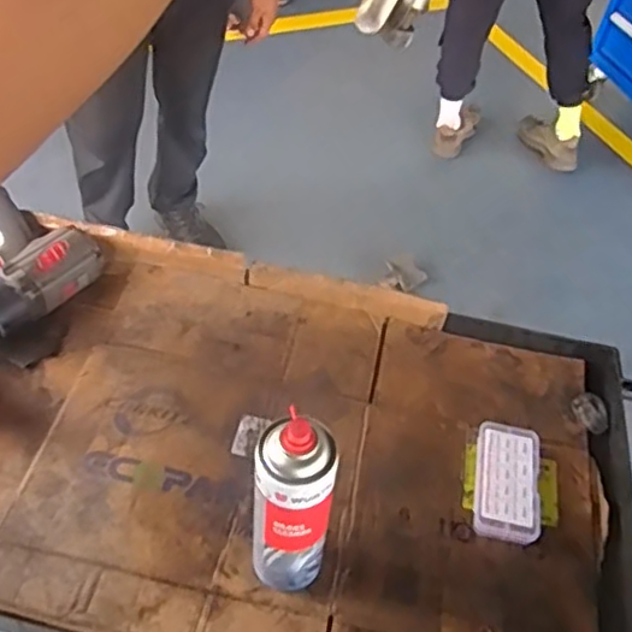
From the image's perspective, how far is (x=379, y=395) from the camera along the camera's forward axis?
33.51 inches

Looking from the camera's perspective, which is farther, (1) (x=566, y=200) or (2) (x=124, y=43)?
(1) (x=566, y=200)

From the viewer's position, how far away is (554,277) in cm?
211.7

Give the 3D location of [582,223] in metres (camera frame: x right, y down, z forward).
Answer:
(0.843, -0.294, 2.299)

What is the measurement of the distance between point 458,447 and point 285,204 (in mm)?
1723

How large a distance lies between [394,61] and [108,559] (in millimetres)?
2047

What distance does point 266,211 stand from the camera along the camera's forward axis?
7.971 feet

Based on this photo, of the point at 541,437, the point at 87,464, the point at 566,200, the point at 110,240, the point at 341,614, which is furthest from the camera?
the point at 566,200

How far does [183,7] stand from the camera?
5.125 ft

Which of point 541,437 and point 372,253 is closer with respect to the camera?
point 541,437

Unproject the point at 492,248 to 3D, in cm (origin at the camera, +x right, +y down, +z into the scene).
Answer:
(54.6, -20.9, 224.2)

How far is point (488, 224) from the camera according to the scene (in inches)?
91.15

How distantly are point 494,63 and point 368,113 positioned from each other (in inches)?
20.15

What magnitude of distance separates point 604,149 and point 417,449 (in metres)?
2.168

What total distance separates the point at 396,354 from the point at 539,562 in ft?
0.918

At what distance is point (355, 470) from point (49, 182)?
166.2 centimetres

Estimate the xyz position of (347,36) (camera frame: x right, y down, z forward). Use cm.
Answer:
(10.6, -94.0, 241.6)

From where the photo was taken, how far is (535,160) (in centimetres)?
251.8

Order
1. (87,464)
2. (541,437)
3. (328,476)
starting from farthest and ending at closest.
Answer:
1. (541,437)
2. (87,464)
3. (328,476)

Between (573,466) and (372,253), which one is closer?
(573,466)

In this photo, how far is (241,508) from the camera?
2.420 feet

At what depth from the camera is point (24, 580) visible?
2.235 feet

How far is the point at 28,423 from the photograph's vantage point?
0.797 meters
